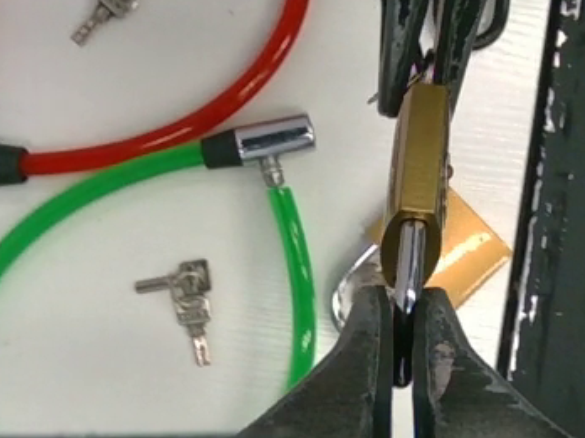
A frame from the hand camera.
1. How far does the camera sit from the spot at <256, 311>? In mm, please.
It's 412 mm away.
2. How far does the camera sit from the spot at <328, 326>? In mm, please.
It's 401 mm away.
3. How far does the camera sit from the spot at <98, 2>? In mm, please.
It's 399 mm away.
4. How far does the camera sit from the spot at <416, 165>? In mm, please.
It's 139 mm away.
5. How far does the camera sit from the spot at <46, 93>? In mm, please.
It's 407 mm away.
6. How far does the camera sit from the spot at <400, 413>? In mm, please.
It's 85 mm away.
